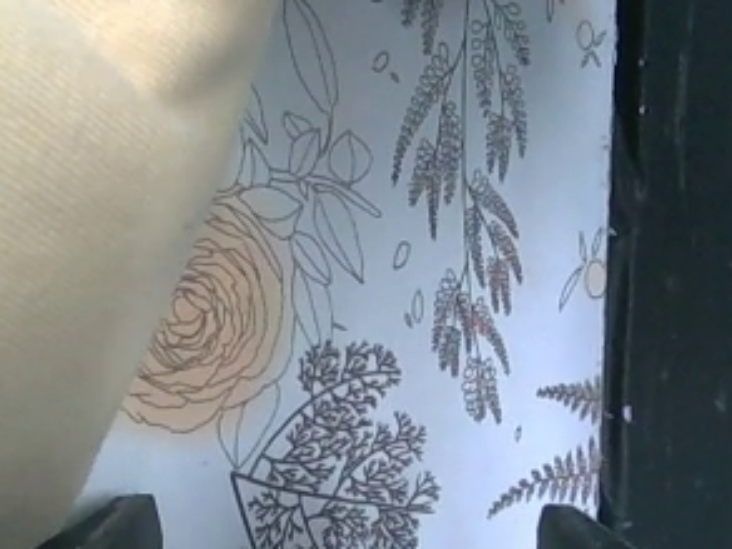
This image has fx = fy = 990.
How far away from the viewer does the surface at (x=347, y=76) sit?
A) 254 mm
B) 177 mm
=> B
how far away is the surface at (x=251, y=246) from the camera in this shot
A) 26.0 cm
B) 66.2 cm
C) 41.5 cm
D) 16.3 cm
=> D
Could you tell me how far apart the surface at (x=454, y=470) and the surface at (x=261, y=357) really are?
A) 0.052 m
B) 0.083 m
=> A
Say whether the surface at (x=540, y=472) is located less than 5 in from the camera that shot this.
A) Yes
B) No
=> B
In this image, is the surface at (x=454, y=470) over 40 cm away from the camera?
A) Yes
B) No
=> B
